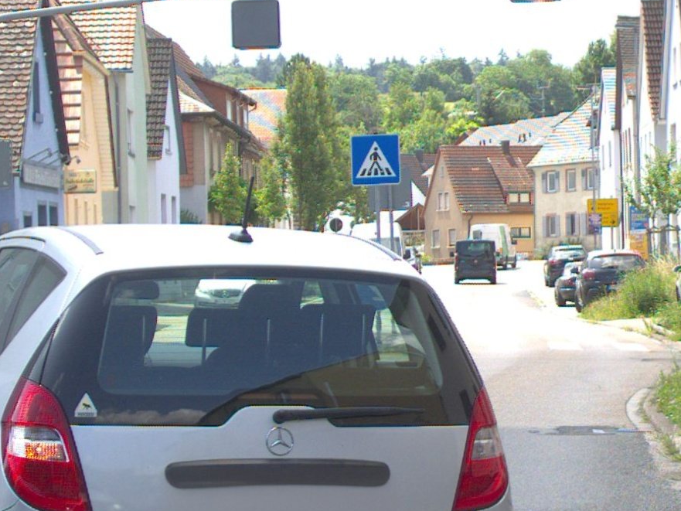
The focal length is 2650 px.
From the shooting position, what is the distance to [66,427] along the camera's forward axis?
7789mm

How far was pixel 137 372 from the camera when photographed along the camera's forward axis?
7723 millimetres

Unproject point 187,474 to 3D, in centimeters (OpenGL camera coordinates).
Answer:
(-44, -63, -770)

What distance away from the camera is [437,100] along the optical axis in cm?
3934

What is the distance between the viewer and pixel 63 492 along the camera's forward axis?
772 centimetres

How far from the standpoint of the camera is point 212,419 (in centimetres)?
773

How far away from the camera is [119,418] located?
7721 mm

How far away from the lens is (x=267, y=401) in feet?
25.5

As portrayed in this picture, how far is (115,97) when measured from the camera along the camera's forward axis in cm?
6433

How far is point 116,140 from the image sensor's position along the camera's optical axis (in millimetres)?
64302

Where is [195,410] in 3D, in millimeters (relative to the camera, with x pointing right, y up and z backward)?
(-428, -452, -7802)

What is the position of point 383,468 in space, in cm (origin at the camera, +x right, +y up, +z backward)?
(13, -63, -790)
